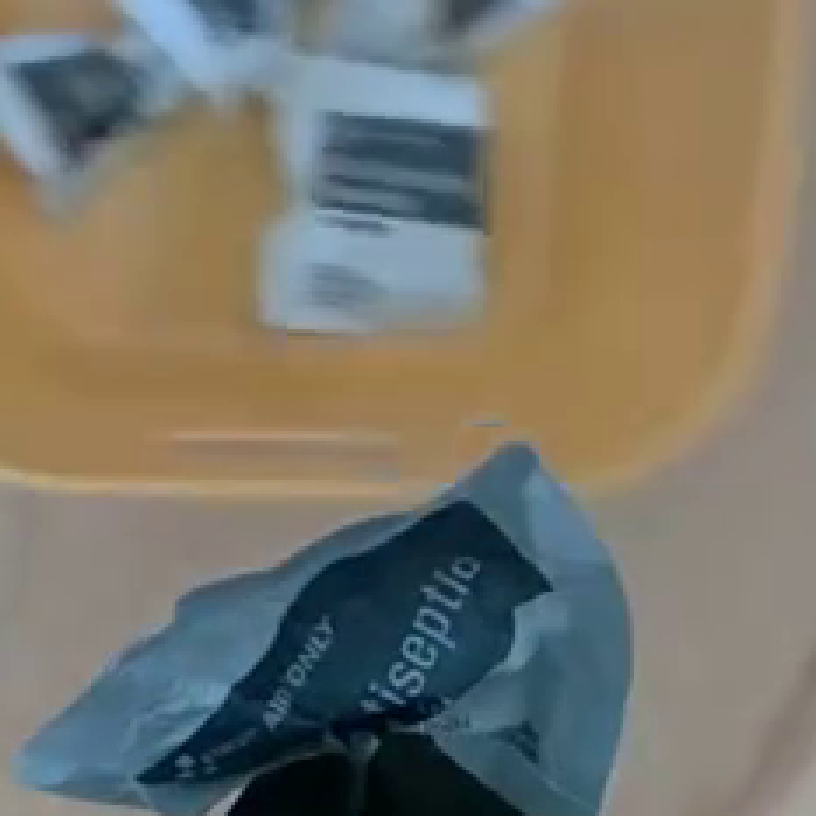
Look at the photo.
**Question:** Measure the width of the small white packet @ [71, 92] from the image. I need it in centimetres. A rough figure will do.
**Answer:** 3

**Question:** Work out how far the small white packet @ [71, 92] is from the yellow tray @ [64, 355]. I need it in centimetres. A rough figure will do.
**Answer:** 5

